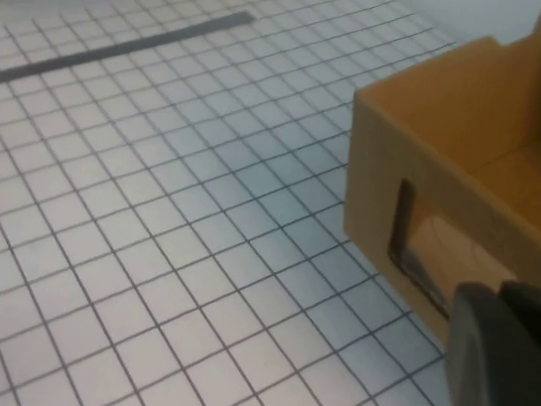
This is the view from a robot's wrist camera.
Relative to the camera, the grey strip at pixel [105, 49] sits at a depth of 0.77 meters.
Relative to the camera, the spot at [205, 227] sits at a depth of 0.57 meters.
Relative to the camera, the spot at [311, 135] sits at a depth of 0.68 meters.
Relative to the camera, the spot at [49, 131] sits at a depth of 0.64 meters.
Relative to the camera, the spot at [79, 248] sits at a depth of 0.53 meters.
Relative to the camera, the spot at [503, 338] sits at a depth of 0.09 meters.
Seen from the camera, the spot at [318, 278] lies at a depth of 0.53 meters.
